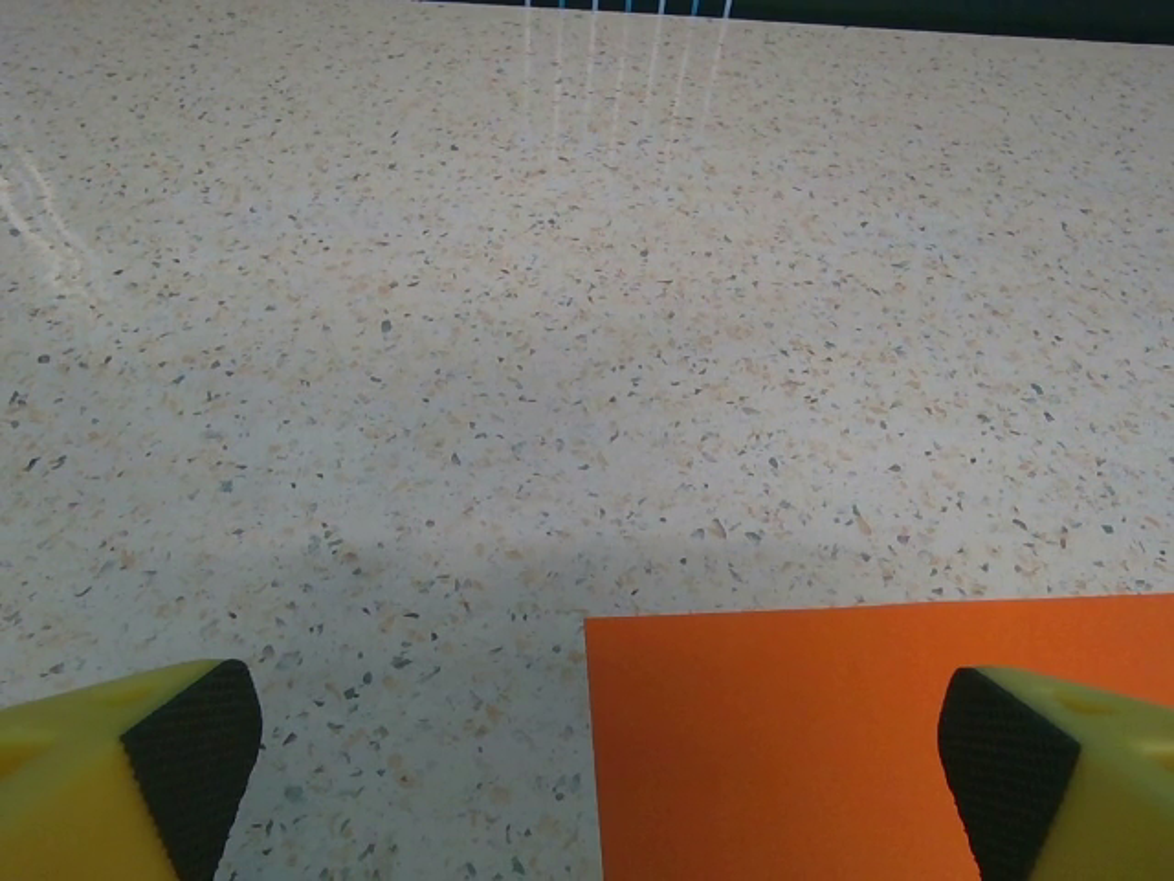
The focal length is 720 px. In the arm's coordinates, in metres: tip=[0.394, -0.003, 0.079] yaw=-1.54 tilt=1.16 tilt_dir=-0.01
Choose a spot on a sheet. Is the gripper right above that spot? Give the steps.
Sheet: pixel (826, 736)
Going straight down, the gripper lands at: (567, 816)
Offset right in the image: about 0.058 m
Offset up in the image: about 0.017 m
Image right, in the arm's axes = (cos(yaw), sin(yaw)) = (cos(-1.54), sin(-1.54)) = (0.031, -1.000)
Image up, in the arm's axes = (-sin(yaw), cos(yaw)) = (1.000, 0.031)
Move = offset right * image right + offset up * image up = 0.058 * (0.031, -1.000) + 0.017 * (1.000, 0.031) = (0.019, -0.057) m
New position = tip + move = (0.394, -0.003) + (0.019, -0.057) = (0.413, -0.060) m
Length of the move = sqrt(0.019^2 + (-0.057)^2) = 0.060 m
Lined up (within 0.02 m)? 0.060 >= 0.02, so no
